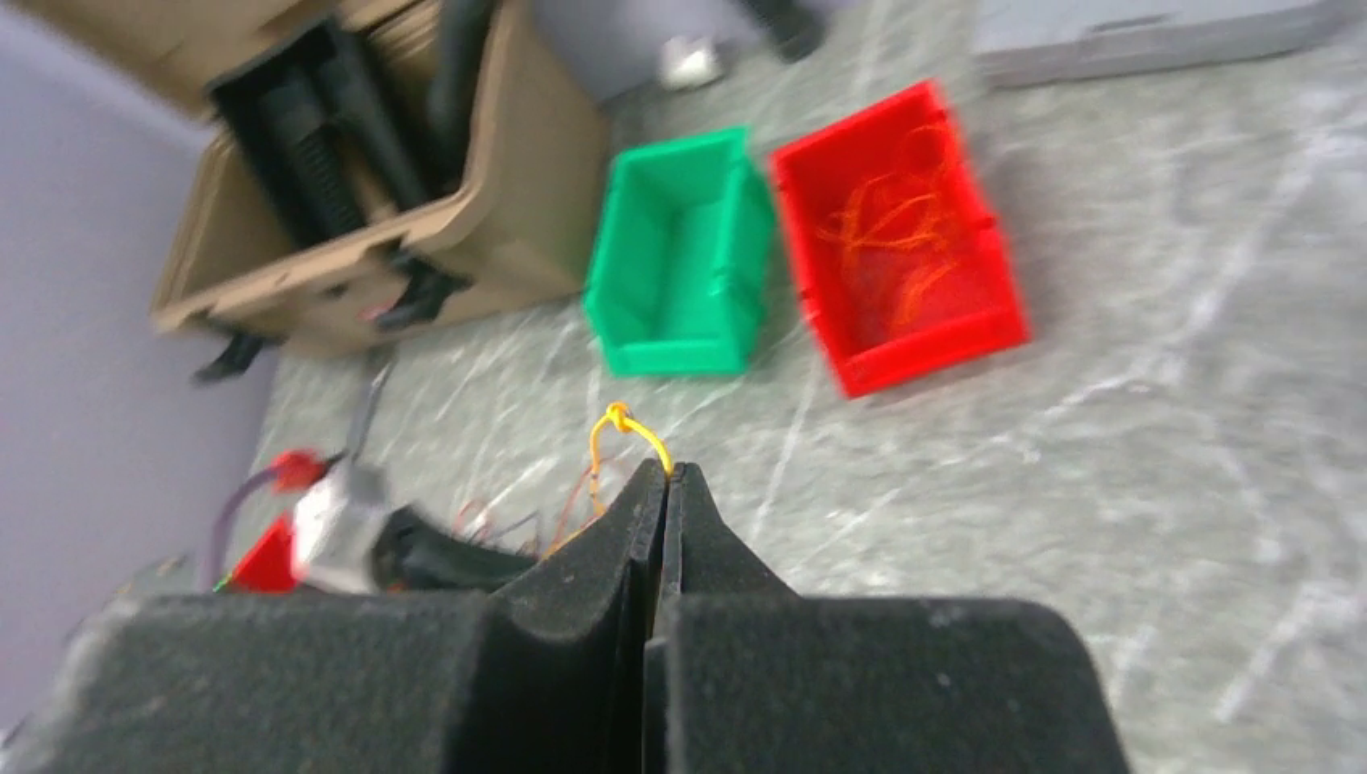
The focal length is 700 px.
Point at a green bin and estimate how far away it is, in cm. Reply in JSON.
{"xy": [685, 233], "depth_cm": 61.8}
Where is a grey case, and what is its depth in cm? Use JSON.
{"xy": [1047, 41], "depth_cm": 46.4}
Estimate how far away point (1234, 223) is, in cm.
41.5
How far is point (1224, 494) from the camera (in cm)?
37.3
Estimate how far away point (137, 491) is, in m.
0.761
